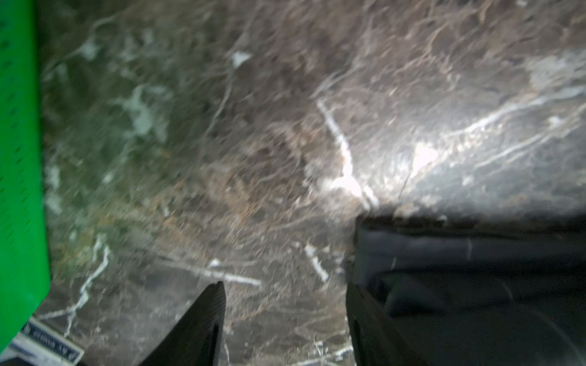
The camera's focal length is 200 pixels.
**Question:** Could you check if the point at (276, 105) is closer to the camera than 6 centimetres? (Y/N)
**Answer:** N

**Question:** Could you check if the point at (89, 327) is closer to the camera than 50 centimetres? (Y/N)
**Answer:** Y

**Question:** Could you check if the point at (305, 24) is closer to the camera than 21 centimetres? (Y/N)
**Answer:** Y

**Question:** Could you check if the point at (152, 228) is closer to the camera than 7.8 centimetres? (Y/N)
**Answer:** N

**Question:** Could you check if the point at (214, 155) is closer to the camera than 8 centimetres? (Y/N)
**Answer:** N

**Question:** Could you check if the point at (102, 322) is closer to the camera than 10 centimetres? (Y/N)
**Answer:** N

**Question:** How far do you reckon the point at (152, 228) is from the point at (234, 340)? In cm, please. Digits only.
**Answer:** 15.8

